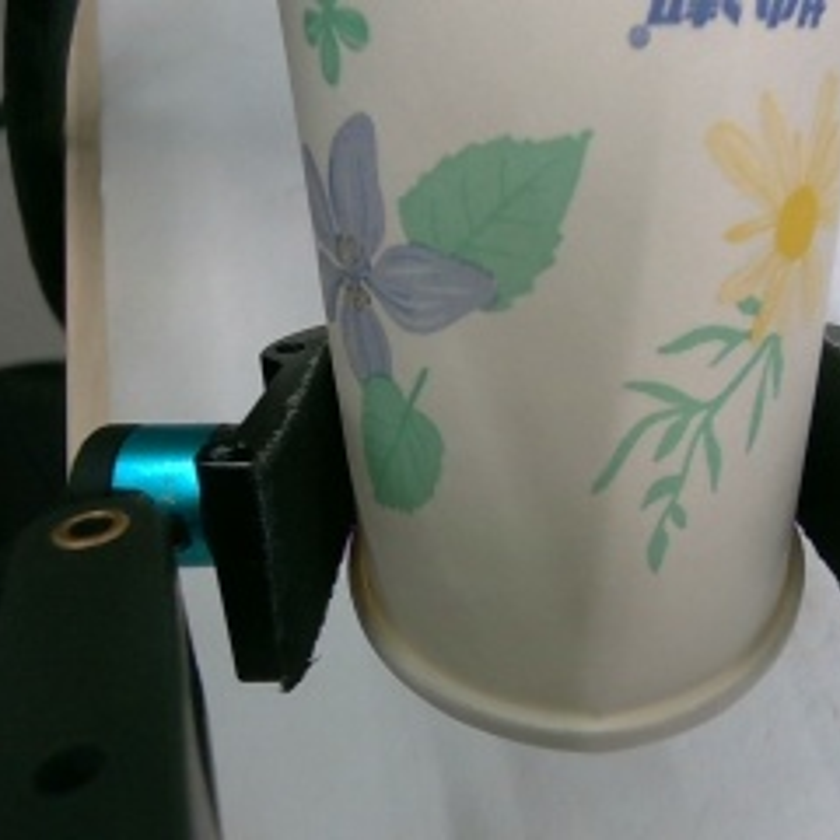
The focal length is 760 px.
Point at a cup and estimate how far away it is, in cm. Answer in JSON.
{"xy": [575, 351], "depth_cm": 6.9}
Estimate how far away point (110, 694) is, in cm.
5.5
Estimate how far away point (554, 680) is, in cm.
8.4
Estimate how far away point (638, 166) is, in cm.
6.2
